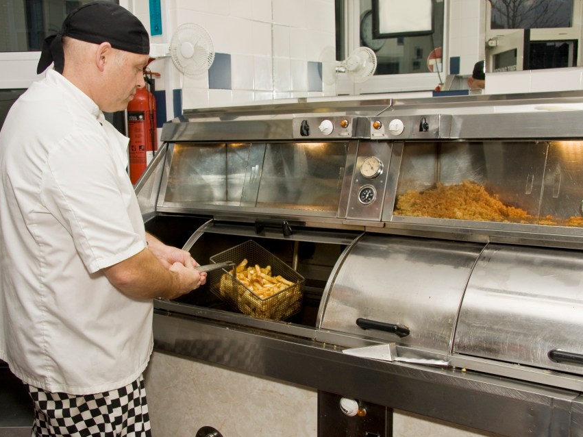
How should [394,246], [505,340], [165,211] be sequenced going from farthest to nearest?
[165,211], [394,246], [505,340]

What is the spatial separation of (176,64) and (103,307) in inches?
61.4

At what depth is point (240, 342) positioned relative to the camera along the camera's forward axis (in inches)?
77.3

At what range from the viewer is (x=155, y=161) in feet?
8.45

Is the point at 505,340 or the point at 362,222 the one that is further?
the point at 362,222

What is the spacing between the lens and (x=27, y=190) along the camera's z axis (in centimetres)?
156

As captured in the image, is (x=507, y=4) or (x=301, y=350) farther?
(x=507, y=4)

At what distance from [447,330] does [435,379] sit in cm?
15

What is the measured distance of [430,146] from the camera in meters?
2.04

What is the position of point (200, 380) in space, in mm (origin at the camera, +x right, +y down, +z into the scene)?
(-336, 597, 2137)

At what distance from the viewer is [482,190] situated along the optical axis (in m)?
1.93

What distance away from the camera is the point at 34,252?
1.61 meters

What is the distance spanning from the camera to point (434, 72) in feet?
13.6

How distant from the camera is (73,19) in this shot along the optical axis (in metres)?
1.62

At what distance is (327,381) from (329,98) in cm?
138

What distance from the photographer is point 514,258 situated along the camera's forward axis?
1.76m

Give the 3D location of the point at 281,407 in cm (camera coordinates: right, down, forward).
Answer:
(-3, 63, 195)

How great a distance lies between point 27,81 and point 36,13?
41cm

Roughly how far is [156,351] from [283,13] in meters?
2.24

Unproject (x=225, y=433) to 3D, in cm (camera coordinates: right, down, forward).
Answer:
(-24, 78, 211)

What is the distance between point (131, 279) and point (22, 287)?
319 mm

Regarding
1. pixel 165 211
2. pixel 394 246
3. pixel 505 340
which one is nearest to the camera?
pixel 505 340
